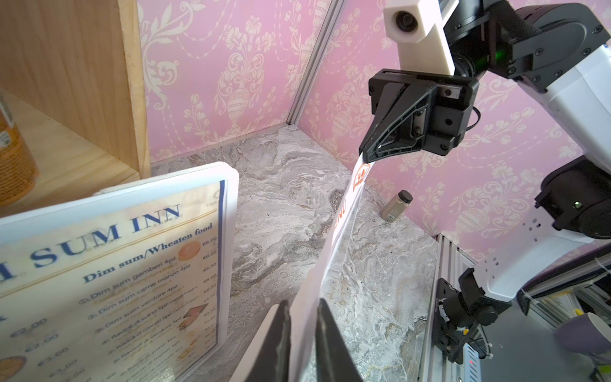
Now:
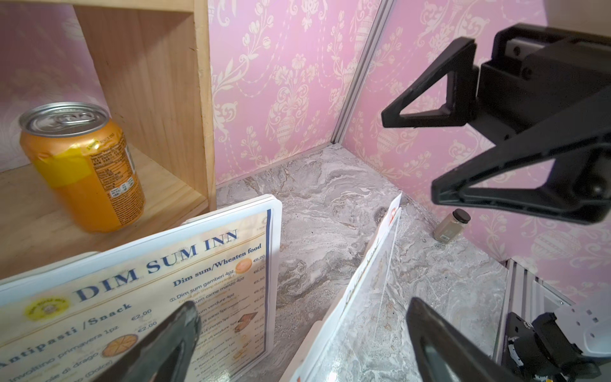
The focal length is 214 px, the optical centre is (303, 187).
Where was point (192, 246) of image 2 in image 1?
[111, 227]
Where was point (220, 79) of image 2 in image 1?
[154, 28]
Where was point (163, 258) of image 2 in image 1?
[62, 244]
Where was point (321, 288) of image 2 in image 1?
[278, 271]
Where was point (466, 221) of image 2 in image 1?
[409, 201]
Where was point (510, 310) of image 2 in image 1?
[439, 277]
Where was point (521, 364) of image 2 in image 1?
[448, 319]
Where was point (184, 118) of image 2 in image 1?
[97, 57]
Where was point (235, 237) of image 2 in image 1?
[177, 214]
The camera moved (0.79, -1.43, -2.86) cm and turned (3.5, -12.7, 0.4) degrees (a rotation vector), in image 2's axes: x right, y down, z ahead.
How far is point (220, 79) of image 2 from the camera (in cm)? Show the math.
Same point in image 1: (154, 28)
Lens distortion: small, but non-square pixels can throw off triangulation
Depth by eye ~ 46.6 cm
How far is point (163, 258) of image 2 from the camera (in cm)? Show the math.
Same point in image 1: (62, 244)
Lens distortion: small
Corrected for the turn = (62, 244) rotated by (-3.5, 12.7, -0.4) degrees = (147, 248)
Disparity in x = 147 - 163 = -16 px
Pixels from centre = 147 - 303 = -156 px
Depth = (focal length * move right - pixels from centre * move ahead) / disparity = (214 * 0.79 - (-156) * (-2.86)) / (-16) = (169.06 - 446.16) / (-16) = -277.1 / (-16) = 17.3 cm
